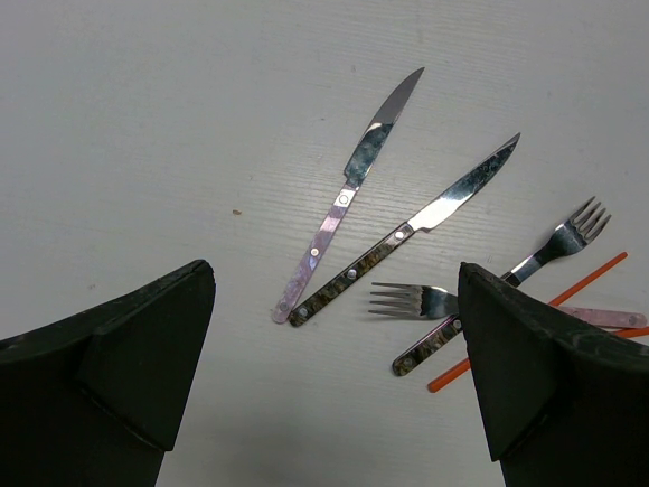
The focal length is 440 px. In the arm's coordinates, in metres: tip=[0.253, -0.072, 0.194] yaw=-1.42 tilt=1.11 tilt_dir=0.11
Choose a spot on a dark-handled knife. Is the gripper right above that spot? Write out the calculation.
Dark-handled knife: pixel (468, 185)
Going straight down, the gripper lands at: (325, 298)
Error right in the image ~ 0.111 m
Error up in the image ~ 0.087 m
Image right, in the arm's axes = (cos(yaw), sin(yaw)) = (cos(-1.42), sin(-1.42)) = (0.150, -0.989)
Image up, in the arm's axes = (-sin(yaw), cos(yaw)) = (0.989, 0.150)
Move = error right * image right + error up * image up = 0.111 * (0.150, -0.989) + 0.087 * (0.989, 0.150) = (0.103, -0.097) m
Goal = tip + move = (0.253, -0.072) + (0.103, -0.097) = (0.356, -0.169) m
Distance to move = sqrt(0.103**2 + (-0.097)**2) = 0.141 m
Lined up (within 0.02 m)? 0.141 >= 0.02, so no
